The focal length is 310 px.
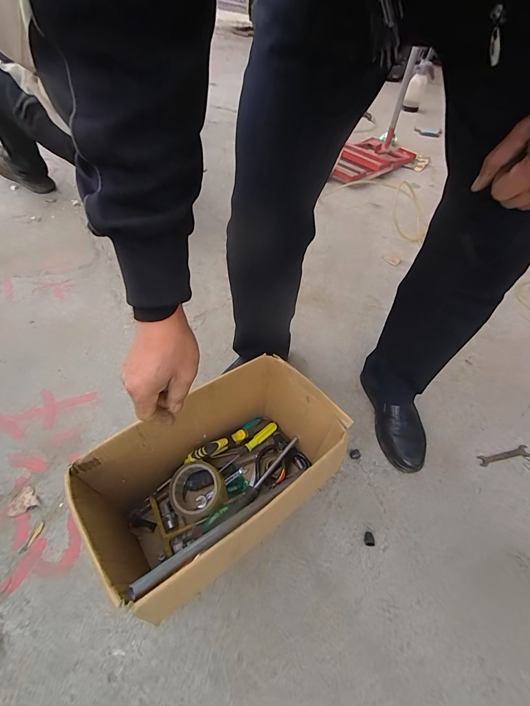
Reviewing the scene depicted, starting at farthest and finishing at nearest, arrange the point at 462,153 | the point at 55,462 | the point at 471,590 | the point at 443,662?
the point at 55,462, the point at 471,590, the point at 443,662, the point at 462,153

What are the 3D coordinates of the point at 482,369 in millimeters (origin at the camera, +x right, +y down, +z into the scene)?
(596, 45, 839)

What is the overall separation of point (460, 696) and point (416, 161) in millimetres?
2052

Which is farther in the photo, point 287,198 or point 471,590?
point 471,590

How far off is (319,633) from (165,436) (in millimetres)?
413

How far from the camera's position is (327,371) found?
0.81 meters

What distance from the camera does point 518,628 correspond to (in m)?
0.52

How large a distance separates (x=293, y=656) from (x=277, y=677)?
0.115ft

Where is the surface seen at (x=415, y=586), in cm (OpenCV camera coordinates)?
(27.0, 41.9, 54.9)

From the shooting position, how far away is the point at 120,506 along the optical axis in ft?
1.69

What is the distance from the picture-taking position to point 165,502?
0.58 metres

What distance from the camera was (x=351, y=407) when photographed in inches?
29.71

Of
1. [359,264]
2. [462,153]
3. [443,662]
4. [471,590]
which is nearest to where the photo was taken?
[462,153]

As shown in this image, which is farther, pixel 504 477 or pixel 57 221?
pixel 57 221

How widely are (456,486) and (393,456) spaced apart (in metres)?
0.14

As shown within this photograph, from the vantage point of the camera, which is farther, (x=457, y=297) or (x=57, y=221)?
(x=57, y=221)

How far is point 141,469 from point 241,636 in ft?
1.03

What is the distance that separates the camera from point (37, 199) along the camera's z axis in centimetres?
123.4

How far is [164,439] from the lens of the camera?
1.700ft

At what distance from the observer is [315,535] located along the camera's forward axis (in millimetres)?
587

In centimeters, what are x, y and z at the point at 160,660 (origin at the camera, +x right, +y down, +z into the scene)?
(-16.4, 48.2, 47.9)

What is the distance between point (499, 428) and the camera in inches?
28.90

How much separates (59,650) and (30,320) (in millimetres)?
769
